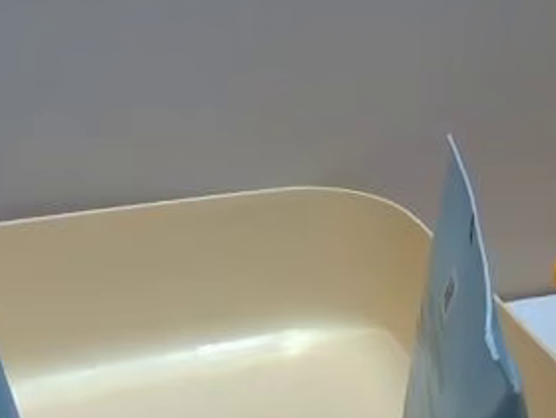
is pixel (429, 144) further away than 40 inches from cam no
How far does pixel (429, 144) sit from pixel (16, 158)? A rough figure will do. 7 inches
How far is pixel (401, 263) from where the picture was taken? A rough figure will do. 14 inches
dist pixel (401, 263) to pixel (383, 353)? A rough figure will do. 2 inches
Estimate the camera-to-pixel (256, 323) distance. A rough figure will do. 16 inches
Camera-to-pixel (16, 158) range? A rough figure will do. 14 inches
